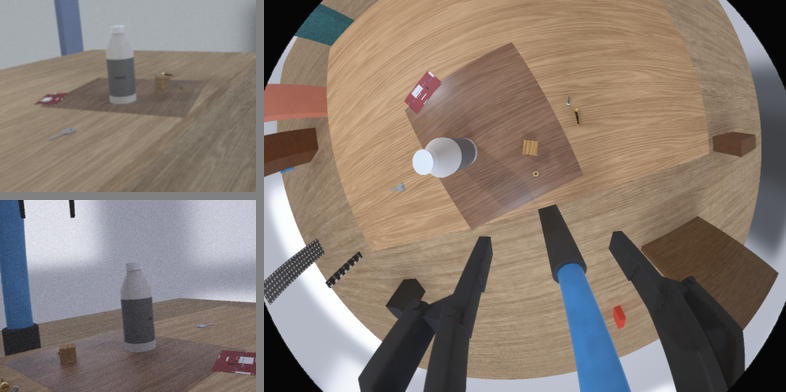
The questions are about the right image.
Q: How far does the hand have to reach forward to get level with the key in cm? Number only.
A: 23.9
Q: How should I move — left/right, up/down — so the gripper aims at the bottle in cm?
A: left by 11.9; up by 4.0
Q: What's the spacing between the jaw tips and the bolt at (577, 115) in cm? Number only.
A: 28.0
